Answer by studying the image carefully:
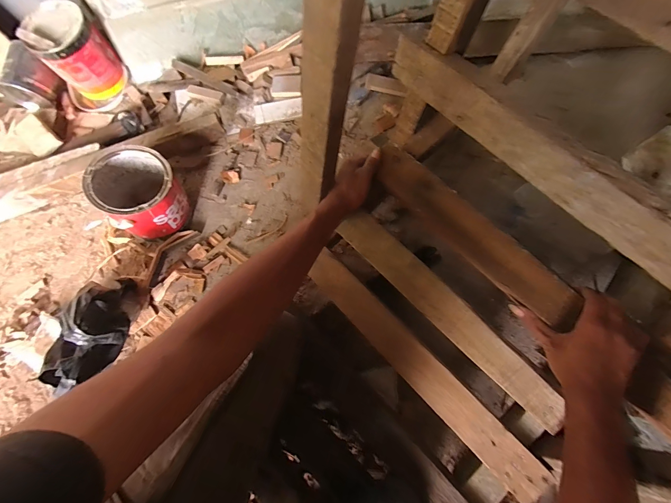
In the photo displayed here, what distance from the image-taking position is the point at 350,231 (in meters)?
0.500

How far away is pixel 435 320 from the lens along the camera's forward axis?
0.454m

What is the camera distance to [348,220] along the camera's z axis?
503 mm

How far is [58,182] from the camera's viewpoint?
0.693m

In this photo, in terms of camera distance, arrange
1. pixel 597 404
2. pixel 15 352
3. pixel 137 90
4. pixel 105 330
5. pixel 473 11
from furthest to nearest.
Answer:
pixel 137 90 > pixel 15 352 > pixel 105 330 > pixel 473 11 > pixel 597 404

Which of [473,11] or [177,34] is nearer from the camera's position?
[473,11]

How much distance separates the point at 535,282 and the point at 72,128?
3.633 feet

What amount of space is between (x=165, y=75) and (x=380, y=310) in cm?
85.8

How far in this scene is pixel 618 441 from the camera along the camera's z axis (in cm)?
30.1

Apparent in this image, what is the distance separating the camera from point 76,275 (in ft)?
2.270

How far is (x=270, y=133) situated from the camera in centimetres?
77.5

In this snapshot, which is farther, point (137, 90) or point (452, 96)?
point (137, 90)

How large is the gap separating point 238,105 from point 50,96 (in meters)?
0.513

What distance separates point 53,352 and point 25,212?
0.459m

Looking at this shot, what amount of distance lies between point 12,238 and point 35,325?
0.831 feet

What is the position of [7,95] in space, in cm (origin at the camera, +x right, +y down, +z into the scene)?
(-87.3, -41.5, 78.3)

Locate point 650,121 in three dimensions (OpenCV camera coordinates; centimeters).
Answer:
(79.8, -33.0, 74.7)

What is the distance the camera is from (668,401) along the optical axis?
362 millimetres

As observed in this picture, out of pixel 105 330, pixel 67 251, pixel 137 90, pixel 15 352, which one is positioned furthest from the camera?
pixel 137 90

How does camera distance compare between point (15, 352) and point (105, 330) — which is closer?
point (105, 330)

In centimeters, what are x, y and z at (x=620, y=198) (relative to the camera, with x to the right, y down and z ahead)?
(31.0, -5.7, 32.0)

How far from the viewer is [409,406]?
0.550 meters

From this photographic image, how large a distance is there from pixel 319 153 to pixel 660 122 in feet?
3.064
